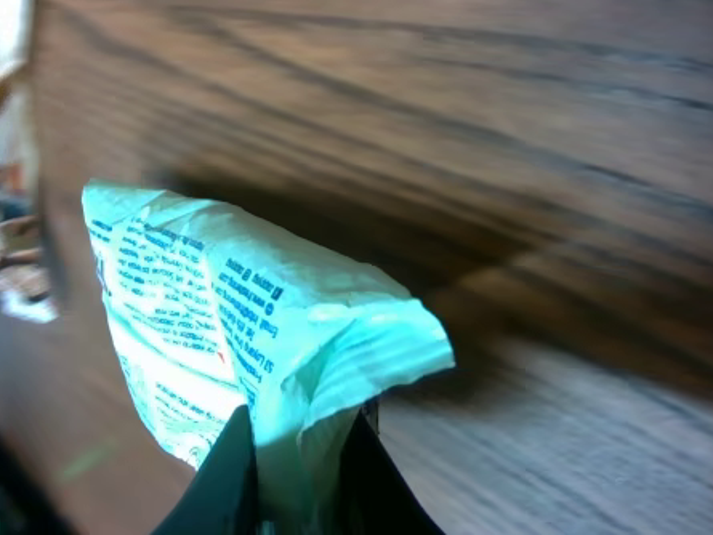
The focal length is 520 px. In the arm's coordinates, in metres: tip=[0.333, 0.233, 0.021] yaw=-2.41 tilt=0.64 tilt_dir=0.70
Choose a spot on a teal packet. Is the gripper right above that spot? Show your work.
Teal packet: pixel (261, 324)
Spot straight below the gripper: (396, 356)
Error right in the image ≈ -0.008 m
Error up in the image ≈ 0.022 m
Image right, in the arm's axes = (cos(yaw), sin(yaw)) = (cos(-2.41), sin(-2.41)) = (-0.744, -0.668)
Image up, in the arm's axes = (-sin(yaw), cos(yaw)) = (0.668, -0.744)
Move = error right × image right + error up × image up = -0.008 × (-0.744, -0.668) + 0.022 × (0.668, -0.744) = (0.021, -0.011) m
New position = tip + move = (0.333, 0.233) + (0.021, -0.011) = (0.354, 0.222) m
Distance to move = √(0.021² + (-0.011)²) = 0.024 m
Lined up (within 0.02 m)? 0.024 ≥ 0.02, so no
